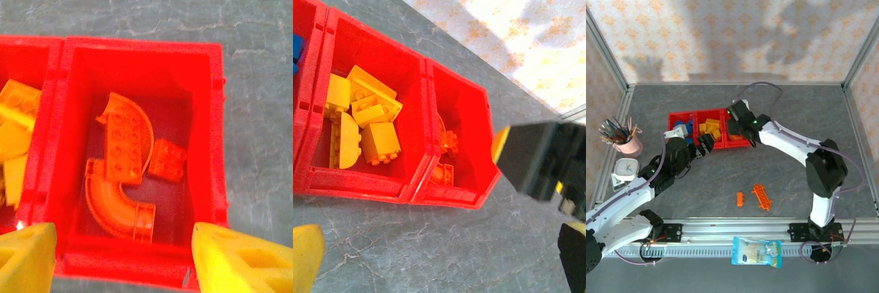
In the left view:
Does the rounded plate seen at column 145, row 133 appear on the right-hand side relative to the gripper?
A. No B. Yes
B.
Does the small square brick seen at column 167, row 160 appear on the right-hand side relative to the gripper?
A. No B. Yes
B.
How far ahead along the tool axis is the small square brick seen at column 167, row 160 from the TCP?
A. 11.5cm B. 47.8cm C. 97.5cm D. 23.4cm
A.
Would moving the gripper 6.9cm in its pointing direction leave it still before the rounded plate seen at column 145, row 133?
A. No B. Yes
B.
